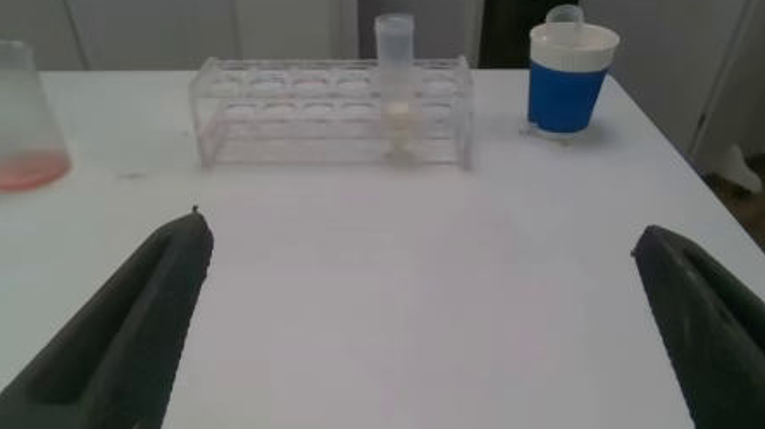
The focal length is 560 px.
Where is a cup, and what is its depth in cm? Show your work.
Position in the image: (574, 47)
Endpoints: (531, 60), (601, 85)
Apparent size = √((601 - 531)² + (85 - 60)²) = 74 px
True size ≈ 6.6 cm
Depth = focal length × true size / apparent size = 560 × 6.6 / 74 = 49.9 cm
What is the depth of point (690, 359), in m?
0.099
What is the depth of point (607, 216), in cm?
43.5
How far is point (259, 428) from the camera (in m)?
0.292
